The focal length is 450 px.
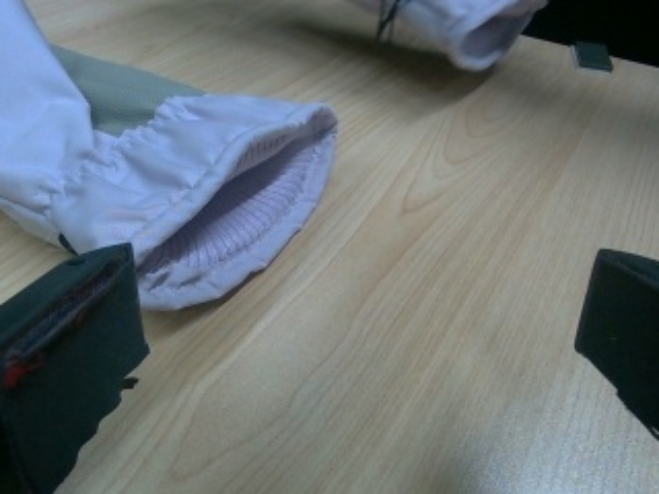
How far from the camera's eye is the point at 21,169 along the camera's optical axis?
152 mm

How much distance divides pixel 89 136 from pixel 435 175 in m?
0.147

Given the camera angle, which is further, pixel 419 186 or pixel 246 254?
pixel 419 186

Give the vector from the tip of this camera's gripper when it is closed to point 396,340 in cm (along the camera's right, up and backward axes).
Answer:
(1.5, -2.2, -3.0)

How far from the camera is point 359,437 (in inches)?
4.77

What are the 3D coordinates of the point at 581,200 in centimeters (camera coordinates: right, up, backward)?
(11.3, 2.1, -20.3)

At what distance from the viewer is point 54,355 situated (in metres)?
0.061

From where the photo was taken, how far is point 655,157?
23.2 cm

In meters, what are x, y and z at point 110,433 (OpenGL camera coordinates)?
(-0.059, -0.050, -0.118)

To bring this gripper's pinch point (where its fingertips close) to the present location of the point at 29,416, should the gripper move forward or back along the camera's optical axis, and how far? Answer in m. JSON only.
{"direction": "back", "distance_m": 0.057}

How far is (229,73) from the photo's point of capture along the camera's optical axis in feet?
0.912

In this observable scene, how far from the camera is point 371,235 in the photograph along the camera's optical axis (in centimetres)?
17.9

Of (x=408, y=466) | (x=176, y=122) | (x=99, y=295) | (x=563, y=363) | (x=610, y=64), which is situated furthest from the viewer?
(x=610, y=64)

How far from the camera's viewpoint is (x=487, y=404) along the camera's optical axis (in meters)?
0.130

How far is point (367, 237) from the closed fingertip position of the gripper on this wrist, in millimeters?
66

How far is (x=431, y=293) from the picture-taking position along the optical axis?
0.159m

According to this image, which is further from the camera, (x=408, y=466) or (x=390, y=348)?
(x=390, y=348)

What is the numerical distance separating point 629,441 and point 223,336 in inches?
4.74

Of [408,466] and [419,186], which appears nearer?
[408,466]

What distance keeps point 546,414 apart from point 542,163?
136 mm

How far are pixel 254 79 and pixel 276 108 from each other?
0.378ft

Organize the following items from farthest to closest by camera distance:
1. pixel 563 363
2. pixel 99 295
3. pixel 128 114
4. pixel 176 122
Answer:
pixel 128 114, pixel 176 122, pixel 563 363, pixel 99 295

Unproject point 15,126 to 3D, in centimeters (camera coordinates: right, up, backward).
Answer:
(-12.0, 4.6, -16.6)

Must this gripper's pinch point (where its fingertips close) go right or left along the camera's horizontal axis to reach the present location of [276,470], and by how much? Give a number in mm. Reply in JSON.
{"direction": "left", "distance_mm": 20}

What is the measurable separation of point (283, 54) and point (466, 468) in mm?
273

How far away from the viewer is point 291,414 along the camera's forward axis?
12.5cm

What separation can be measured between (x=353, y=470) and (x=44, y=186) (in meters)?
0.133
